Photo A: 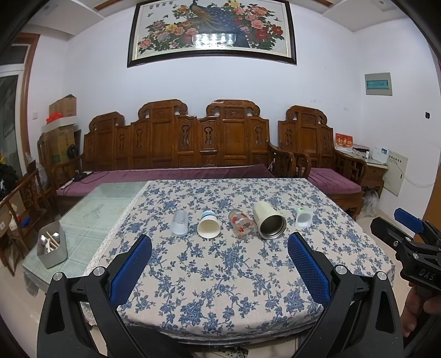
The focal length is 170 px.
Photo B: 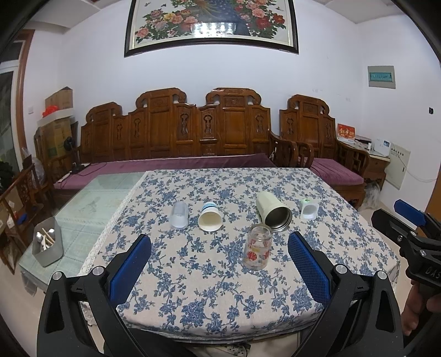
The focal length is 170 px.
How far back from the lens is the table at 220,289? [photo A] 0.35 meters.
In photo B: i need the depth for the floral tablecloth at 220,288 0.32 meters.
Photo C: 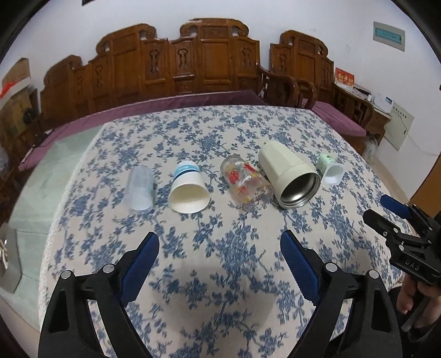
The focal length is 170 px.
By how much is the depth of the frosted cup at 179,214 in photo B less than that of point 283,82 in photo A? 0.94 meters.
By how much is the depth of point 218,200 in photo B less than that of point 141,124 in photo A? 0.86 meters.
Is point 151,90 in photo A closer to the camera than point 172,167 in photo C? No.
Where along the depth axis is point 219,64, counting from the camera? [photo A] 1.36 meters.
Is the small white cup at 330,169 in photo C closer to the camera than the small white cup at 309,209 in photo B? Yes.
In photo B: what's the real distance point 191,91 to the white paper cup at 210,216 1.39 meters.
